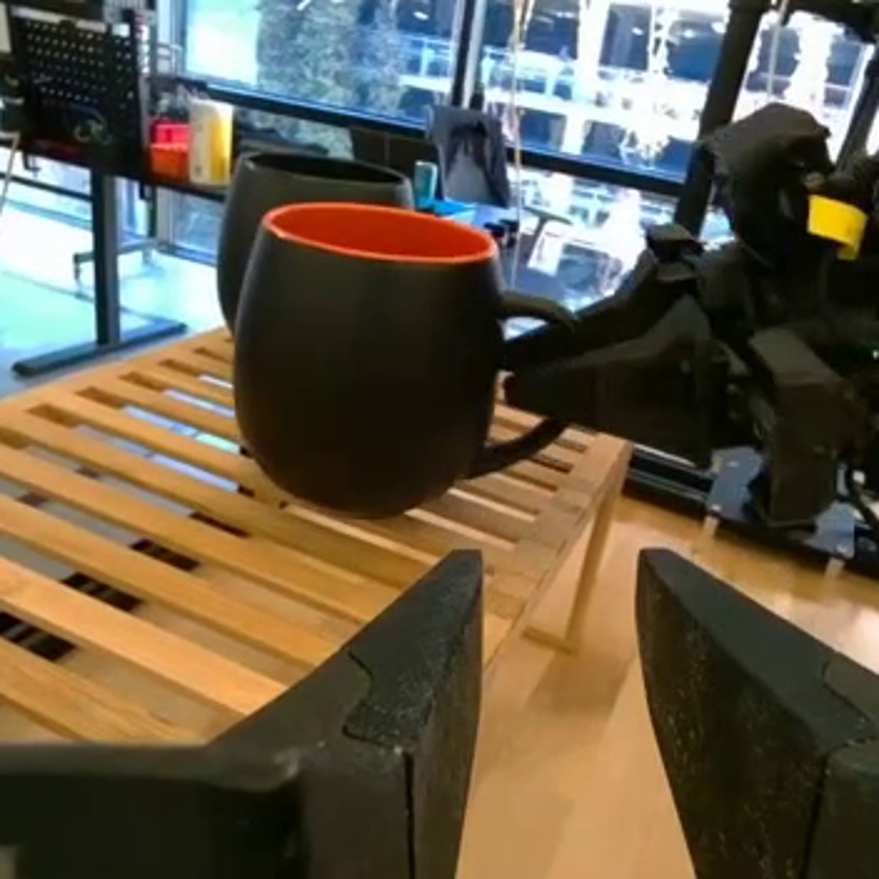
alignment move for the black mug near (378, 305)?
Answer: You'd go 4.5 cm to the left and 0.6 cm up.
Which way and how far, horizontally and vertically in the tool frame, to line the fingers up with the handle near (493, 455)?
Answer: To line the gripper up with the handle near (493, 455) in its own frame, it should move 0.6 cm to the left and 6.4 cm down.
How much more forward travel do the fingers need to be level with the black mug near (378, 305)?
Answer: Looks like 16.7 cm.
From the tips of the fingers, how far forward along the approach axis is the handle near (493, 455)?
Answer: That'd be 21.1 cm.
